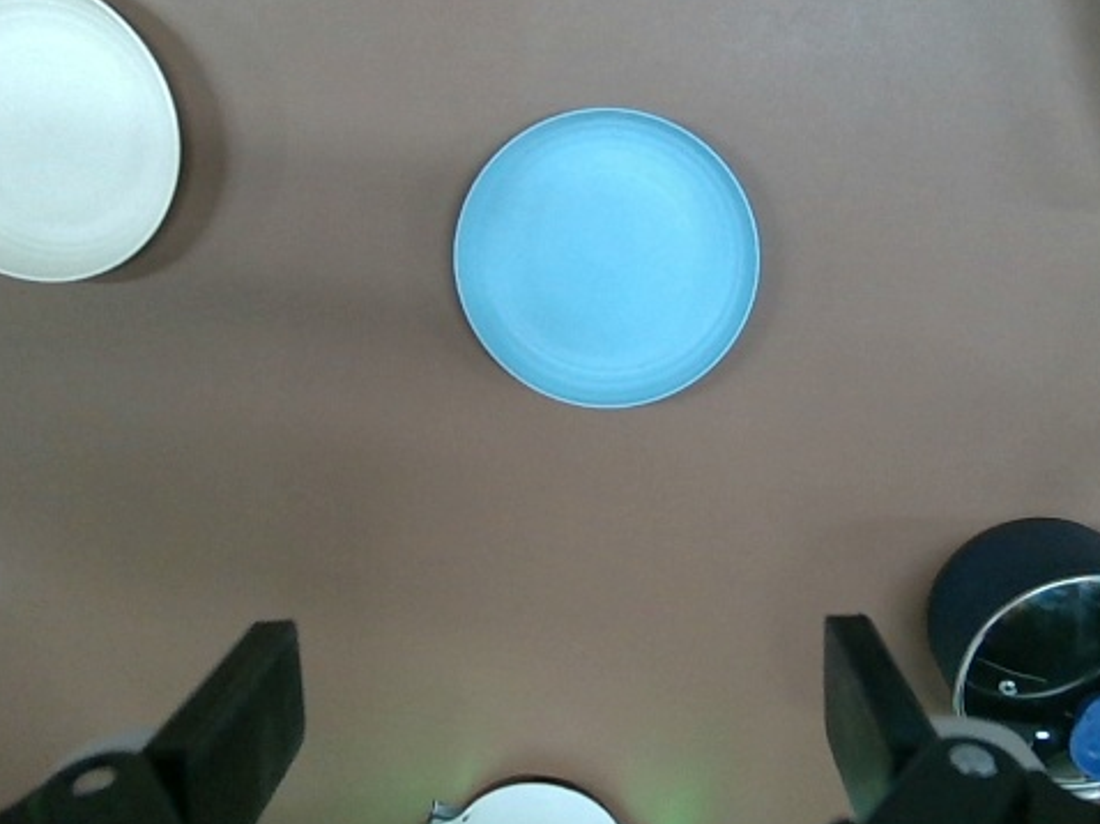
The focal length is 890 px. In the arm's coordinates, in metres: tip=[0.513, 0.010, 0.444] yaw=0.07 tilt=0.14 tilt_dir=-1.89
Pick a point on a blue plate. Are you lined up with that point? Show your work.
Blue plate: at (606, 233)
Where the gripper would land: (635, 232)
Gap right in the image ≈ -0.020 m
Gap up in the image ≈ -0.001 m
Image right, in the arm's axes = (cos(yaw), sin(yaw)) = (cos(0.07), sin(0.07)) = (0.998, 0.070)
Image up, in the arm's axes = (-sin(yaw), cos(yaw)) = (-0.070, 0.998)
Move = gap right · image right + gap up · image up = -0.020 · (0.998, 0.070) + (-0.001) · (-0.070, 0.998) = (-0.020, -0.002) m
Target = tip + move = (0.513, 0.010) + (-0.020, -0.002) = (0.493, 0.008) m
Length of the move = √((-0.020)² + (-0.002)²) = 0.02010 m
Lined up (within 0.02 m)? 0.02010 ≥ 0.02, so no
